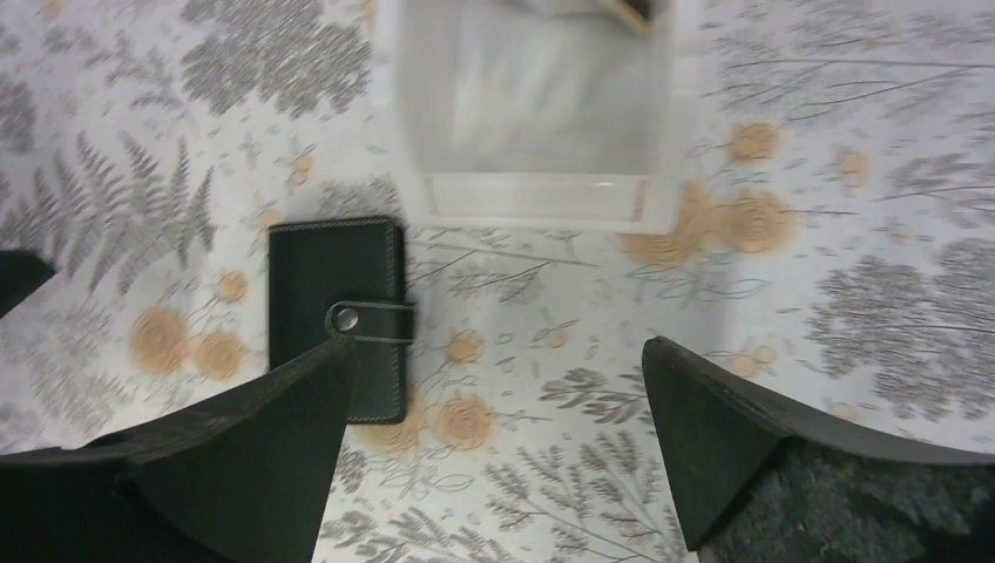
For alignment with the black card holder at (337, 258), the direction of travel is left.
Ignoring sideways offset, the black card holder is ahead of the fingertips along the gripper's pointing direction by four inches.
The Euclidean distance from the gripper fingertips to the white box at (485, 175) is four inches.
